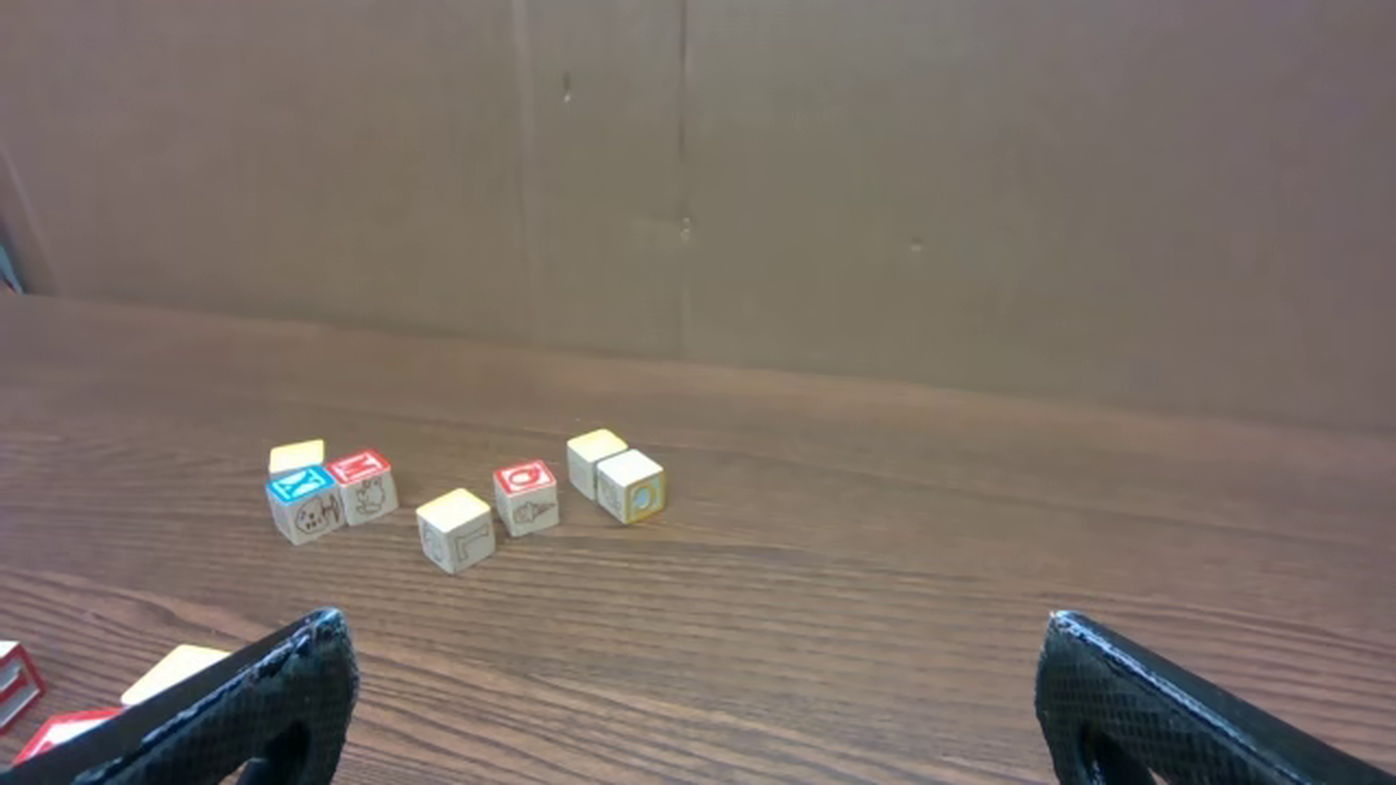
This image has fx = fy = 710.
**Question:** The small wooden block at (x=452, y=520) less wide than 2.1 centimeters? Yes or no?
**Answer:** no

**Question:** distance from camera to the small wooden block at (x=452, y=520) in centimetres? Roughly is fine.
**Answer:** 38 centimeters

